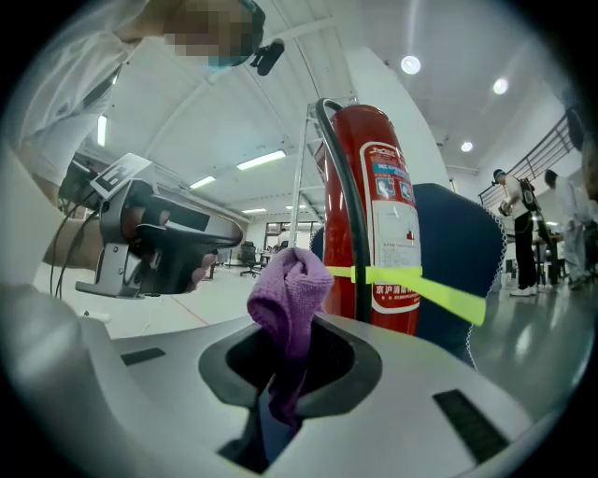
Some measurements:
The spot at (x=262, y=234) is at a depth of 536.8 cm.
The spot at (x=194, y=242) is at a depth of 12.1 cm.
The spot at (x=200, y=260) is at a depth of 13.4 cm.
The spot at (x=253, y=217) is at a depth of 568.8 cm.
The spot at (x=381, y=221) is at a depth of 11.8 cm.
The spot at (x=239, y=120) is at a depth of 200.1 cm.
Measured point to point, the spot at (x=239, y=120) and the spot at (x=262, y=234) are 390.7 cm apart.
